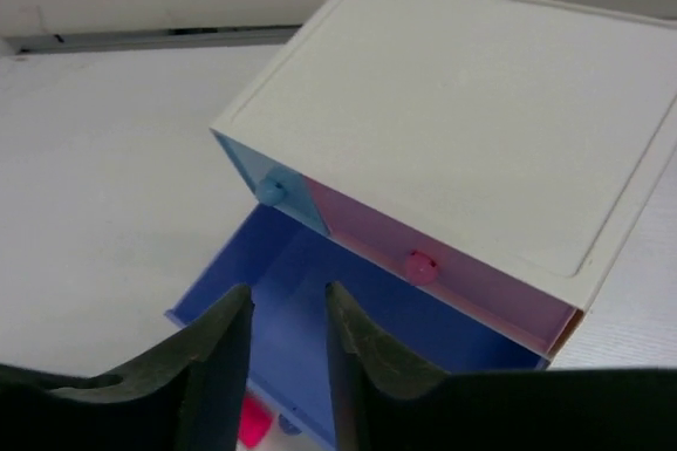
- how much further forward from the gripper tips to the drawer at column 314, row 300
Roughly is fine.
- Looks like 13 cm.
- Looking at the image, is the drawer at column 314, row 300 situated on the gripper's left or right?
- Right, judging by the image.
